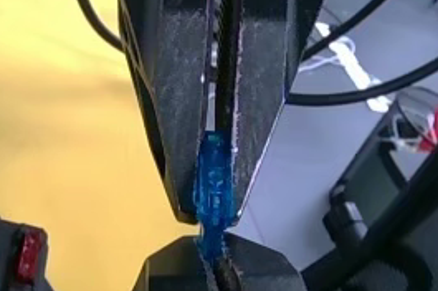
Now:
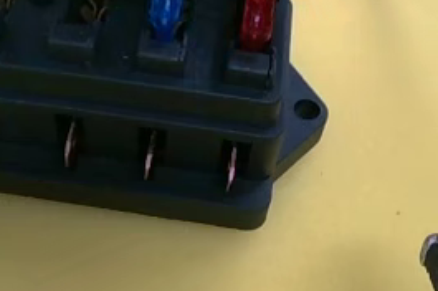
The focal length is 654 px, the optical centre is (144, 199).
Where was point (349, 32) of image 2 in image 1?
[84, 259]
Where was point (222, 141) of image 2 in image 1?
out of view
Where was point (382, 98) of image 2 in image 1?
out of view
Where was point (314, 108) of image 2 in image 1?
out of view
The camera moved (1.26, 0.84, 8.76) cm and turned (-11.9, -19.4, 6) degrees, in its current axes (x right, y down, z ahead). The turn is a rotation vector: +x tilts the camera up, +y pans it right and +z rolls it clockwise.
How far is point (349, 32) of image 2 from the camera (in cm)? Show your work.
In image 1: (84, 259)
Lens distortion: small
Corrected for the turn = (84, 259) rotated by (11.9, 19.4, -6) degrees = (309, 115)
Parallax in y = 115 - 32 = 83 px
Pixels from centre = 115 - 199 = -84 px
Depth = (focal length * move down - pixels from centre * move ahead) / parallax = (654 * 0.84 - (-84) * 8.76) / 83 = (549.36 - (-735.84)) / 83 = 1285.2 / 83 = 15.5 cm
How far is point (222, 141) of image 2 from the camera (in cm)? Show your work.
In image 1: out of view, so can't triangulate
Depth ~ 11.5 cm
